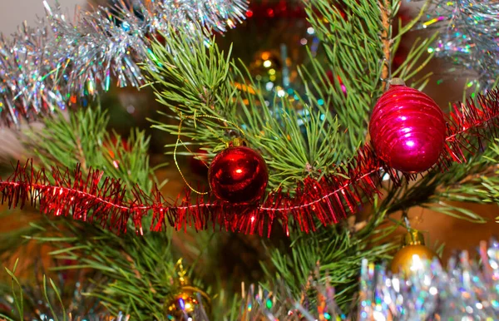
How far back from the lens is the pink ribbed ornament in cm?
Roughly 46.9 centimetres from the viewpoint.
What would you say the width of the pink ribbed ornament is in cm?
The pink ribbed ornament: about 5.1 centimetres.
